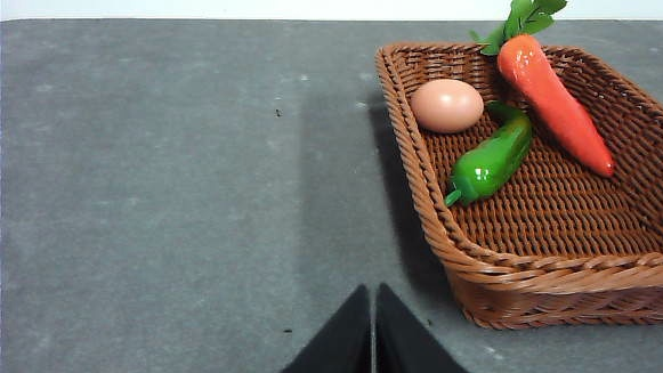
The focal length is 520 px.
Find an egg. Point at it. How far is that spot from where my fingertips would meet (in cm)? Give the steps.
Where the fingertips would meet: at (378, 298), depth ≈ 12.3 cm
Egg: at (447, 104), depth ≈ 40.5 cm
Ahead = object depth - fingertip depth = 40.5 - 12.3 = 28.2 cm
Right of the fingertips ≈ 5.7 cm
Down from the fingertips ≈ -8.4 cm
Total distance = sqrt(ahead^2 + right^2 + down^2) = sqrt(28.2^2 + 5.7^2 + (-8.4)^2) = 30.0 cm
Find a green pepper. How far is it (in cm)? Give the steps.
Position in the image: (491, 159)
Edges: (470, 150), (512, 173)
Apparent size = sqrt((512 - 470)^2 + (173 - 150)^2) = 48 px
Physical size ≈ 3.3 cm
Distance from the camera = focal length * physical size / apparent size = 520 * 3.3 / 48 = 35.8 cm
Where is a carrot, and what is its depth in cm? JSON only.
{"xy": [555, 104], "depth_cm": 40.0}
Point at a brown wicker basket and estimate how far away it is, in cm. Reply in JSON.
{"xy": [571, 282], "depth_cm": 21.5}
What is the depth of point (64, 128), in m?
0.42
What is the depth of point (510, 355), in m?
0.26
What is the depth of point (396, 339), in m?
0.09
